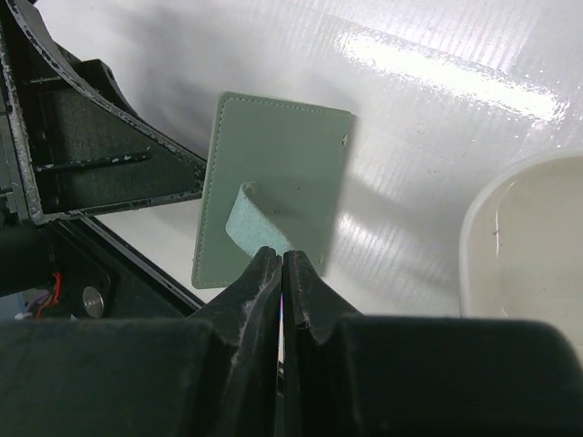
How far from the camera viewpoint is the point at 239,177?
186 millimetres

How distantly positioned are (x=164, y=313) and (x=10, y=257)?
0.149 meters

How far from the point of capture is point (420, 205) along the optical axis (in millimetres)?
209

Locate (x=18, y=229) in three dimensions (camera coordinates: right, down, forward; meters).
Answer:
(-0.255, 0.010, 0.352)

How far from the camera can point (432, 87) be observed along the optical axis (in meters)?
0.197

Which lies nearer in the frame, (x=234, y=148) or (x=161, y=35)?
(x=234, y=148)

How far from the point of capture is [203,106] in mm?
268

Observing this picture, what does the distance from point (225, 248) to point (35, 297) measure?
0.312 m

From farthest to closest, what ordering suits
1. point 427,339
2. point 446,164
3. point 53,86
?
point 446,164 → point 53,86 → point 427,339

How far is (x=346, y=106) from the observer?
8.67 inches

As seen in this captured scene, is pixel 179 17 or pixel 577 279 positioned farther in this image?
pixel 179 17

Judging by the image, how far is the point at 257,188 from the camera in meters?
0.193

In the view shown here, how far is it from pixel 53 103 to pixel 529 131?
22.3cm

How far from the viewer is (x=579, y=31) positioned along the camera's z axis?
0.166m

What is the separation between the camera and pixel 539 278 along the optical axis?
184mm

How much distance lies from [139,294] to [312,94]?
0.220 m

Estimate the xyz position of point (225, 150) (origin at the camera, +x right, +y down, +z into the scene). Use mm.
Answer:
(-31, -32, 177)

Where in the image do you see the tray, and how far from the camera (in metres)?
(536, 242), 0.183 metres

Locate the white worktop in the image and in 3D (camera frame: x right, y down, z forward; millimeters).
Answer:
(446, 67), at (79, -77, 193)
